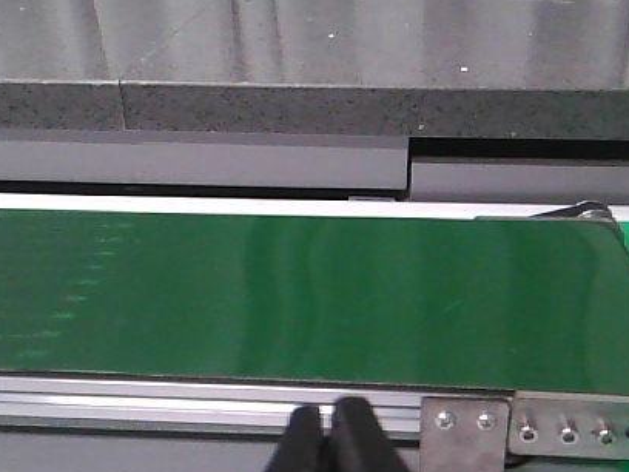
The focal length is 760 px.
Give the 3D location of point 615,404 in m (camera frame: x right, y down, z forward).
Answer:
(0.112, 0.063, 0.281)

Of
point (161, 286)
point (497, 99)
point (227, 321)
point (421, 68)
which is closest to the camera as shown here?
point (227, 321)

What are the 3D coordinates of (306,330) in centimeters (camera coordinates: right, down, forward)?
(-0.4, 4.1, 32.8)

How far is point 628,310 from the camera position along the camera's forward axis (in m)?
0.34

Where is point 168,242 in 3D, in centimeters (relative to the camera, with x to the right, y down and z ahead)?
(-7.7, 0.4, 40.2)

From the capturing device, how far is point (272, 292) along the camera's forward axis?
14.06 inches

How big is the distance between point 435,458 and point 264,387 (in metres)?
0.07

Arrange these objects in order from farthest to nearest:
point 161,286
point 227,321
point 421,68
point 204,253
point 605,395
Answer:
point 421,68 → point 204,253 → point 161,286 → point 227,321 → point 605,395

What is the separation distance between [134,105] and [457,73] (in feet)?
0.82

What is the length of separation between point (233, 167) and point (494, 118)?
0.677 ft

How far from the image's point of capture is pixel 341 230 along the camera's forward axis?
1.351 ft

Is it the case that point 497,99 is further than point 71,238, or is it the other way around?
point 497,99

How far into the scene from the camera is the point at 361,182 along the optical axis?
0.61 m

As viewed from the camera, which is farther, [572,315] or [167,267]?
[167,267]

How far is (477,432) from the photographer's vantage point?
0.29m

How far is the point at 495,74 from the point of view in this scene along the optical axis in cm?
58.6

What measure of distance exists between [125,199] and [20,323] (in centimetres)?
29.7

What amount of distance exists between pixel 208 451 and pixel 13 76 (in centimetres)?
37.5

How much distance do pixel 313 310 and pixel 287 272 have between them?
0.122 ft

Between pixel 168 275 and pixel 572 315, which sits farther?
pixel 168 275

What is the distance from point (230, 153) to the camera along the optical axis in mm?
605

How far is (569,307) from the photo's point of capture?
341 mm

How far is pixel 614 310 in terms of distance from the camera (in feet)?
1.11
